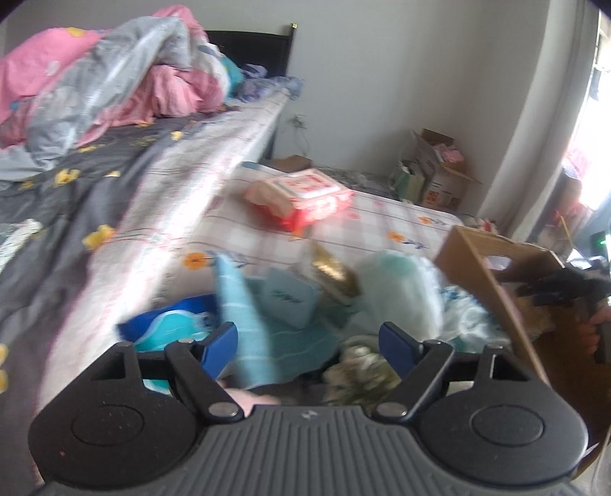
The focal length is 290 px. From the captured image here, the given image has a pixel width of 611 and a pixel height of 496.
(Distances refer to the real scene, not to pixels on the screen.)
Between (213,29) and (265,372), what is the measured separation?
6.863 feet

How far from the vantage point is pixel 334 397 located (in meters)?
0.228

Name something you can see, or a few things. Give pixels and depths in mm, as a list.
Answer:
- light blue towel (244,316): 276 mm
- blue packet (167,324): 240 mm
- red wipes pack (305,192): 493 mm
- patterned cloth (363,370): 222 mm
- gold packet (332,269): 318 mm
- pale plastic bag (401,289): 271 mm

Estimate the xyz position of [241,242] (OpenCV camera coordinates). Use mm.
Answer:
(-106, -28, 436)

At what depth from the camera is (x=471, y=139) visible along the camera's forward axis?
1.624m

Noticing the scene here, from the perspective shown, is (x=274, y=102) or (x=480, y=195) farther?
(x=480, y=195)

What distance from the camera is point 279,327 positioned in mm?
321

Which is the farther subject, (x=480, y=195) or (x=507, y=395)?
(x=480, y=195)

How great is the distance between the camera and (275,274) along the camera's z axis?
311mm

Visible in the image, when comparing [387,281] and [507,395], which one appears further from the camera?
[387,281]

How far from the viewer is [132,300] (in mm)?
248

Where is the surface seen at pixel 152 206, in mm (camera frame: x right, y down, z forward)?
(-233, -80, 372)

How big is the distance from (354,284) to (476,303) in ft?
0.472

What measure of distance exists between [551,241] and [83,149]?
313.3 cm

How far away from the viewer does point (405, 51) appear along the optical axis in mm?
1450

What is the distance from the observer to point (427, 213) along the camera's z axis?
0.673m

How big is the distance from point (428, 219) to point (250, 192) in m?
0.421

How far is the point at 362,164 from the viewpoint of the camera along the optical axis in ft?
6.589
